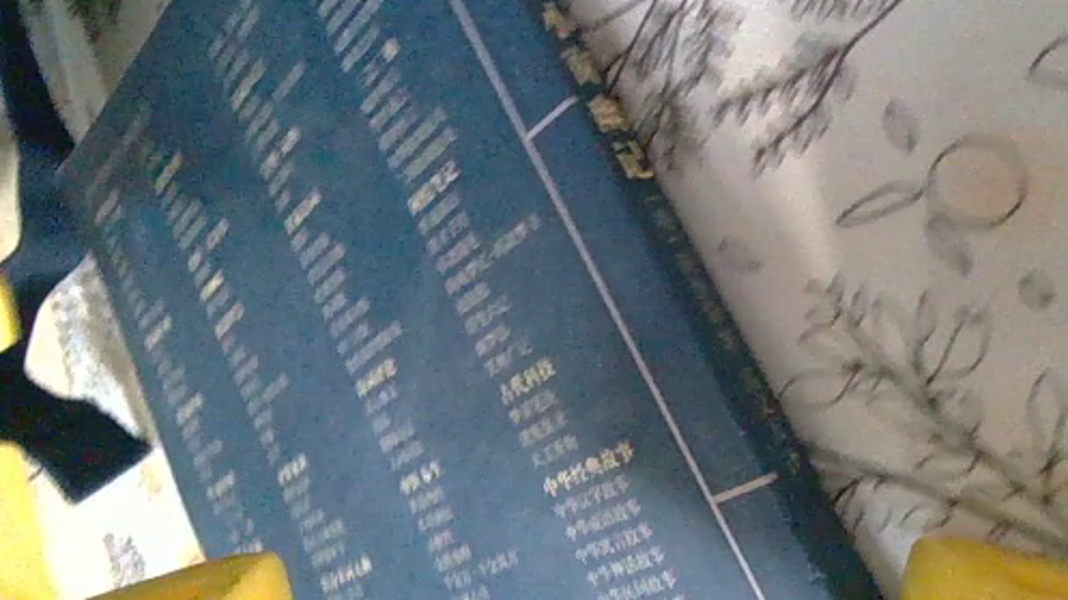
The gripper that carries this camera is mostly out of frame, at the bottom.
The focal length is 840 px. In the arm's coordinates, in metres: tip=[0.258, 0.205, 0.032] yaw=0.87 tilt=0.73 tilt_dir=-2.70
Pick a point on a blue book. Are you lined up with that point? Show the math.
Blue book: pixel (448, 370)
Where the gripper would land if it went straight down: (653, 552)
Offset right in the picture ≈ -0.034 m
Offset up in the picture ≈ 0.017 m
Picture right, in the arm's axes = (cos(yaw), sin(yaw)) = (cos(0.87), sin(0.87)) = (0.645, 0.764)
Picture up, in the arm's axes = (-sin(yaw), cos(yaw)) = (-0.764, 0.645)
Move = offset right × picture right + offset up × picture up = -0.034 × (0.645, 0.764) + 0.017 × (-0.764, 0.645) = (-0.035, -0.015) m
New position = tip + move = (0.258, 0.205) + (-0.035, -0.015) = (0.223, 0.190) m
Length of the move = √((-0.035)² + (-0.015)²) = 0.038 m
Lined up (within 0.02 m)? 0.038 ≥ 0.02, so no
